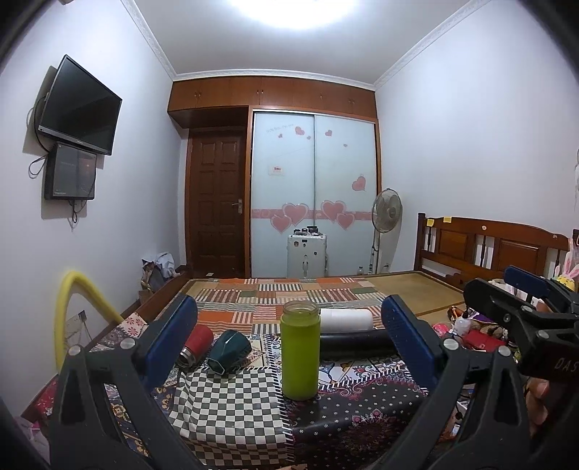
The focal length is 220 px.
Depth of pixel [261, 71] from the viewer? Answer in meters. 2.117 m
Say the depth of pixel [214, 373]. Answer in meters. 0.369 m
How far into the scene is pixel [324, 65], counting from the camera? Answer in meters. 1.995 m
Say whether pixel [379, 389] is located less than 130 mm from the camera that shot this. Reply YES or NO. NO
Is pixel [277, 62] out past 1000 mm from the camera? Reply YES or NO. YES
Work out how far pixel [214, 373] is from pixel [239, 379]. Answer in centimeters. 5.5 cm
